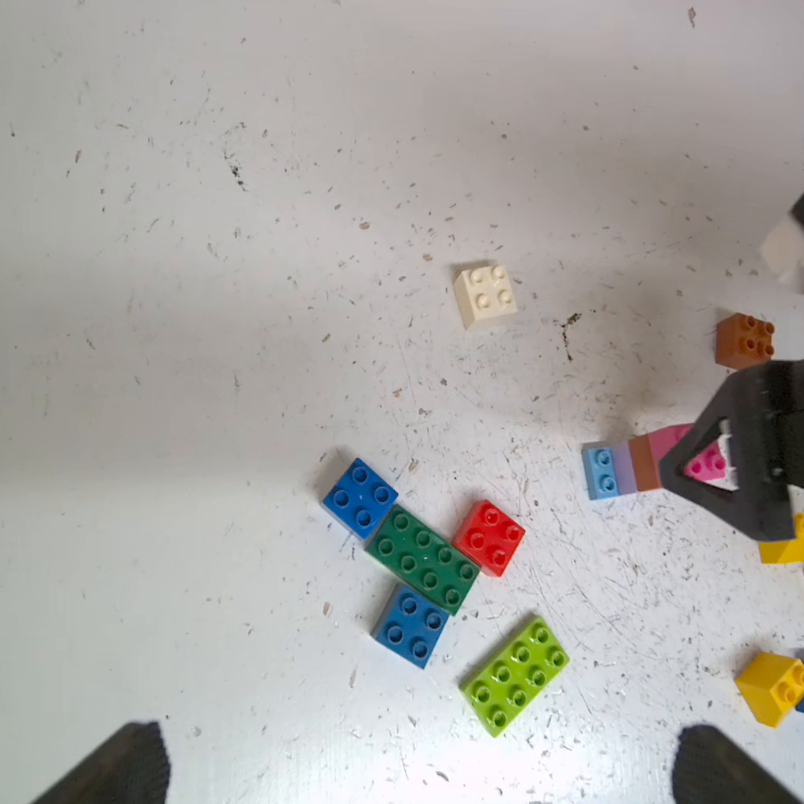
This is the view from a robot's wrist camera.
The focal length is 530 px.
- Jaw opening for the green brick at (520, 673)?
- about 3.3 cm
- Tell me how long the green brick at (520, 673) is, end to end.
- about 6.2 cm
